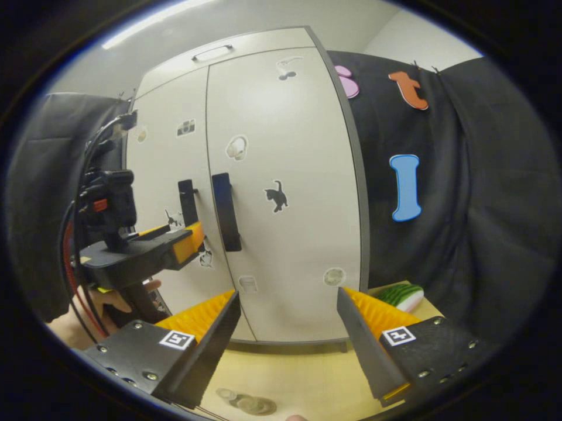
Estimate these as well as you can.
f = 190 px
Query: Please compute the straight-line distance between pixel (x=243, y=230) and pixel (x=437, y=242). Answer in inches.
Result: 33 inches
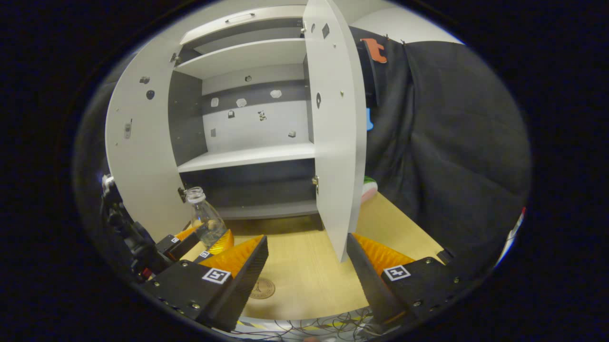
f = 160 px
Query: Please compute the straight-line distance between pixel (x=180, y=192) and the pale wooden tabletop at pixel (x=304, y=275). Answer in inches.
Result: 20 inches
